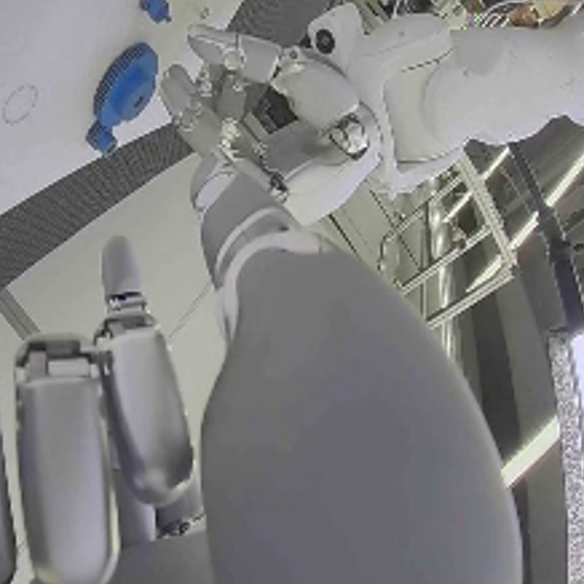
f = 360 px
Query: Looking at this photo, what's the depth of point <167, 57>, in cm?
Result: 28.2 centimetres
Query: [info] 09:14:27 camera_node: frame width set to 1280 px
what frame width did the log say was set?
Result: 1280 px
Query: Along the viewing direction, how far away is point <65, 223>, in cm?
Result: 33.5 centimetres
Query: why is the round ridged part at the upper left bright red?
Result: it's actually blue, not red.
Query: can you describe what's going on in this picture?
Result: a close-up view from a robot's wrist shows its grey fingers in the foreground, with another pale robotic hand reaching in near the top. a round blue part with ridged edges sits on a light surface at the upper left. metal framing and bright strips of light are visible on the right.
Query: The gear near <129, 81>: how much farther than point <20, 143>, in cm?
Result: 5.2 centimetres
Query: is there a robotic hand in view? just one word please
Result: yes
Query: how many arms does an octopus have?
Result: an octopus has eight arms.
